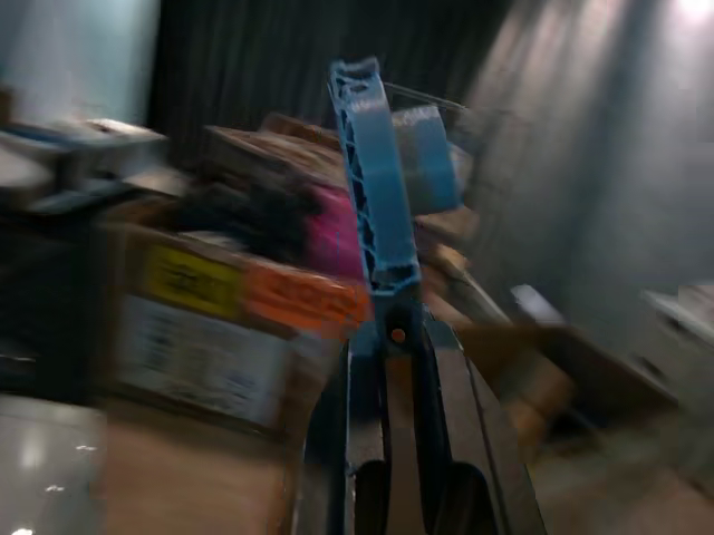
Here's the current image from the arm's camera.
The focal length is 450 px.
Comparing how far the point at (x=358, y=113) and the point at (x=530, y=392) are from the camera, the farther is the point at (x=530, y=392).
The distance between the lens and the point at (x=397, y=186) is 3 in.
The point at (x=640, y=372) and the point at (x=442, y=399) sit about 12 in from each other.
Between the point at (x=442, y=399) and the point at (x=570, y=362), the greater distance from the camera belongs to the point at (x=570, y=362).
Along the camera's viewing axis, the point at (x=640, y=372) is 12 in out.
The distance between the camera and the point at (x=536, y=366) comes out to 14 in.
